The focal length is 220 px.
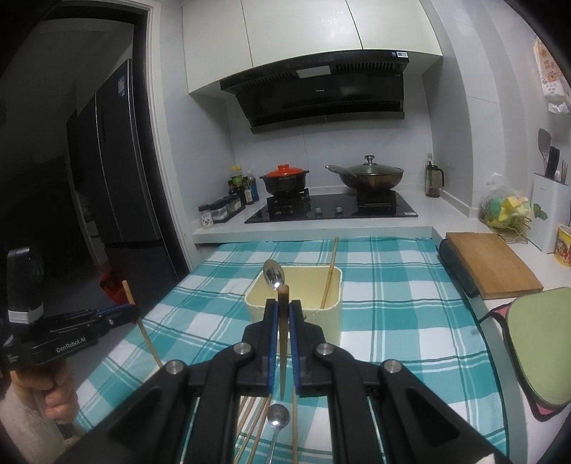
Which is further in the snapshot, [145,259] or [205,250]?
[145,259]

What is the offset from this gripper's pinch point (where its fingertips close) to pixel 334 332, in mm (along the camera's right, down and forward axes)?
(87, 107, 212)

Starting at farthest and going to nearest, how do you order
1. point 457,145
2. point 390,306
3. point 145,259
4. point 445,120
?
point 145,259 → point 445,120 → point 457,145 → point 390,306

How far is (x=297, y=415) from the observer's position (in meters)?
0.26

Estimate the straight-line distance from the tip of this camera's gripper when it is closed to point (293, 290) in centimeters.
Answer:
33.5

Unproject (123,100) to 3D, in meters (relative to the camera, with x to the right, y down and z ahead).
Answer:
(-0.811, -0.751, 0.703)

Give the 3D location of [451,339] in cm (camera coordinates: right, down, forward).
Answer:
(33.3, 18.2, 30.6)

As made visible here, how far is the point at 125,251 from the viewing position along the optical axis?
3.857 feet

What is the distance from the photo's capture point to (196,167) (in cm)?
100.3

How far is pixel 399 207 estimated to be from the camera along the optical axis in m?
0.86

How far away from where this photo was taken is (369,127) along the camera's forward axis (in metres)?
1.04

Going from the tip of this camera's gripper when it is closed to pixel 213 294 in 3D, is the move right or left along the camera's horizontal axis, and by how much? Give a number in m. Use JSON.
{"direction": "left", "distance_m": 0.201}

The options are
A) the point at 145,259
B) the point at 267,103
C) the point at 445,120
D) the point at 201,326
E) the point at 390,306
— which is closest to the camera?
the point at 390,306

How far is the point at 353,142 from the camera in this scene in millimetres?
1116

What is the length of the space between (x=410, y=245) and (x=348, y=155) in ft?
2.38

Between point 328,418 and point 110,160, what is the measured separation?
1.46m

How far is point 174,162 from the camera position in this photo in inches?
33.58

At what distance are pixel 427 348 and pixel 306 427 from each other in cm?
26.0

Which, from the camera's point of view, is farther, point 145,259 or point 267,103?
point 145,259

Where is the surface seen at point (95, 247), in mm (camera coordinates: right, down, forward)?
(-2304, 5, 1976)

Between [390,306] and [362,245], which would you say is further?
[362,245]

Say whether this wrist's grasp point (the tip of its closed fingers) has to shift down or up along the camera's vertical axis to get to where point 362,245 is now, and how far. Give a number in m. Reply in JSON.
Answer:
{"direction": "up", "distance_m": 0.042}

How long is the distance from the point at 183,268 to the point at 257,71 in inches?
40.01

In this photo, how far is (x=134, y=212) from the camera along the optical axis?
0.99 metres

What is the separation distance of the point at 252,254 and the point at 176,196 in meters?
0.45

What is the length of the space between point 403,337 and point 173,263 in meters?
1.04

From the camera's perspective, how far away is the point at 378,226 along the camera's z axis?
2.375 feet
